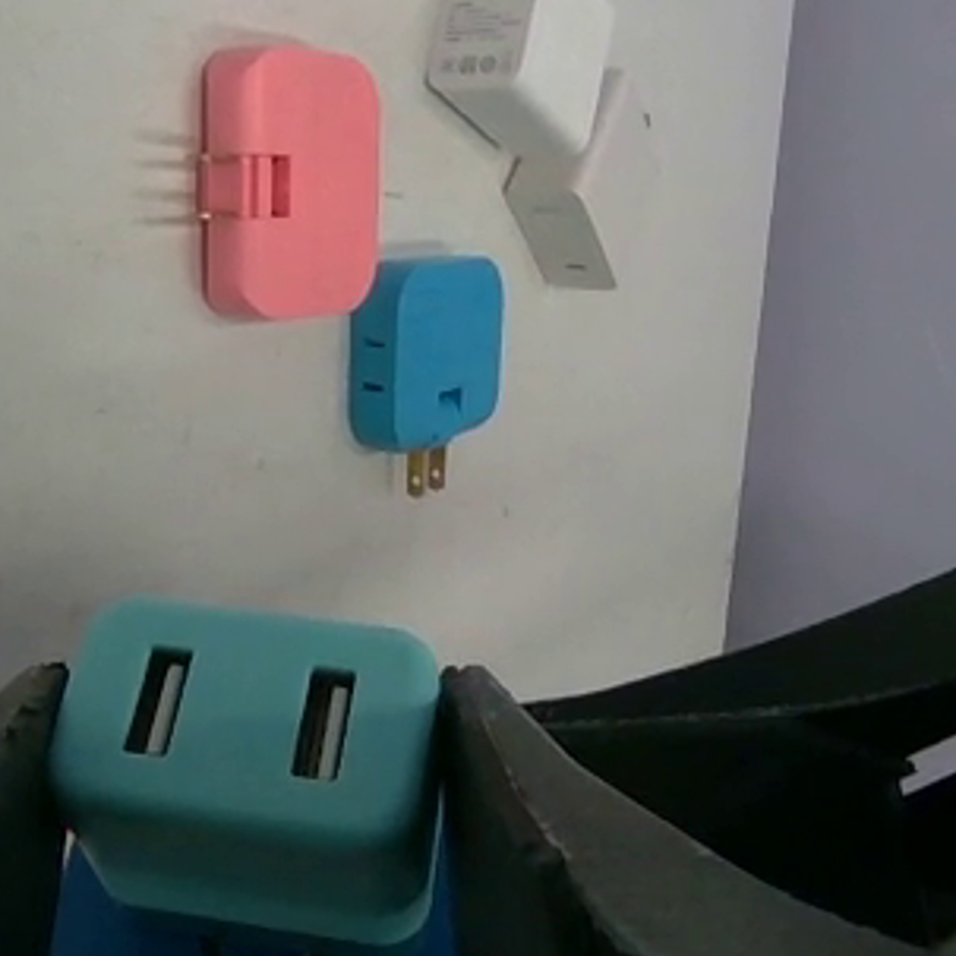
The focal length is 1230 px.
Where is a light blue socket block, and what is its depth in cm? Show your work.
Pixel: (206, 831)
Edge pixels: (51, 750), (437, 796)
Apparent size = √((437 - 51)² + (796 - 750)²) = 389 px
Actual size ≈ 4.0 cm
Distance = focal length · actual size / apparent size = 1230 · 4.0 / 389 = 12.6 cm
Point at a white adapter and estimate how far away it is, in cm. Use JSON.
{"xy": [522, 33], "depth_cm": 35.4}
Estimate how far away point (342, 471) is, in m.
0.363
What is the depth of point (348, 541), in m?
0.371
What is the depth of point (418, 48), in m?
0.362
